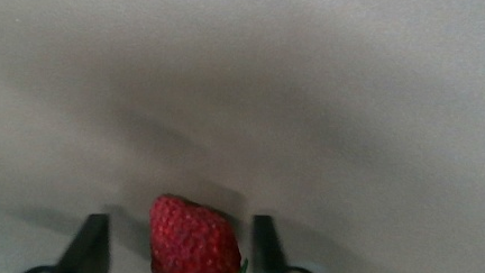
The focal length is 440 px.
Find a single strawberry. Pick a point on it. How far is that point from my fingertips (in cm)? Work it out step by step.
Where the fingertips would meet: at (179, 238), depth ≈ 16.4 cm
Single strawberry: at (193, 249), depth ≈ 14.3 cm
Forward = object depth − fingertip depth = 14.3 − 16.4 = -2.1 cm
Right of the fingertips ≈ 0.6 cm
Down from the fingertips ≈ -0.4 cm
Distance = √(forward² + right² + down²) = √((-2.1)² + 0.6² + (-0.4)²) = 2.2 cm
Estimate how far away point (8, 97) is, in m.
0.15
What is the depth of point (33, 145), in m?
0.16
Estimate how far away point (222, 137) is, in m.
0.16
